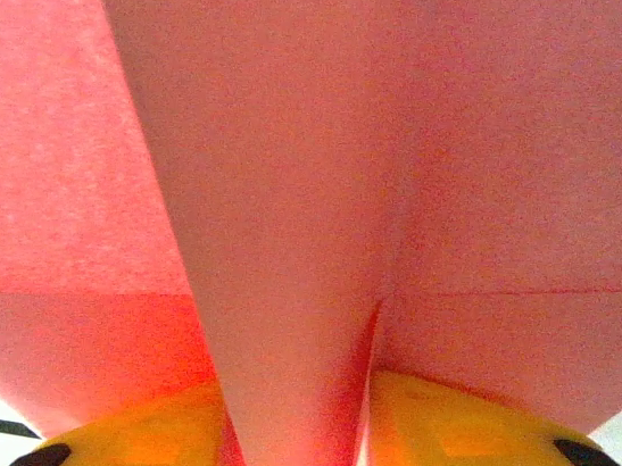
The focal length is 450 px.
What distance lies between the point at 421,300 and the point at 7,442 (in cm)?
11.0

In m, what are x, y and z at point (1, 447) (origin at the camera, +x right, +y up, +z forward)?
(-0.079, -0.055, 0.111)

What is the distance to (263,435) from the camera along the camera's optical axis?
77mm

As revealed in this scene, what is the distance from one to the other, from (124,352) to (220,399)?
0.018 meters

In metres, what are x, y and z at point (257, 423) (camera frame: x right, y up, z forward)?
(-0.009, -0.032, 0.076)

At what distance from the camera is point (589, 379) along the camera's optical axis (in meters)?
0.084

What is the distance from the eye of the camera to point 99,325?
2.70 inches

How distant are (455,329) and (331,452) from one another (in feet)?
0.114

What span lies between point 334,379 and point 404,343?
0.044 feet

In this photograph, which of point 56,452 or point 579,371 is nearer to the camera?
point 56,452

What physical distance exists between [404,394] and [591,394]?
3.8 centimetres

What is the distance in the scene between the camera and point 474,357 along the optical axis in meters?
0.080

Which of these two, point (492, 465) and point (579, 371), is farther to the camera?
point (579, 371)

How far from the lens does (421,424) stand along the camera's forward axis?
6.9 cm

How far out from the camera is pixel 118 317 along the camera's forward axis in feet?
0.225

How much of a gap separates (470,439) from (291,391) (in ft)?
0.093

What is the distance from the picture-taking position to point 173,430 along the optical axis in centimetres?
6.8

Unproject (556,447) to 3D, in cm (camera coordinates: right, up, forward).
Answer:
(3.3, -2.9, 6.2)

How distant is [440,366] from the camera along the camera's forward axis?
8.1 centimetres

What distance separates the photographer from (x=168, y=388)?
0.077 metres
